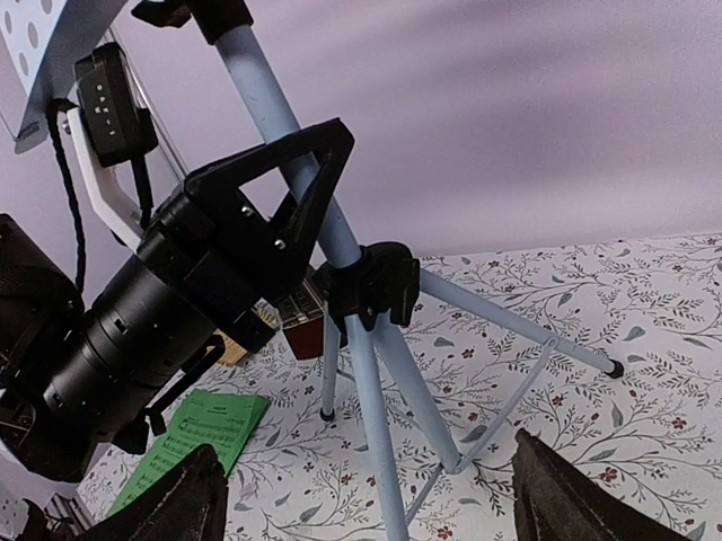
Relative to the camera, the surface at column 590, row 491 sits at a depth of 6.0 cm.
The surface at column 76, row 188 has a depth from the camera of 64.4 cm.
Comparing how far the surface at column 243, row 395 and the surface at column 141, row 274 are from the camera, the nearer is the surface at column 141, row 274.
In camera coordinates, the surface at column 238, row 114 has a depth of 70.5 cm.
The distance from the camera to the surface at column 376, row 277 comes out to 20.3 cm.
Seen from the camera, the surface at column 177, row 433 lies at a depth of 56.5 cm.
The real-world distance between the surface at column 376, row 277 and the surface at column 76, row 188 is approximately 77.4 cm.
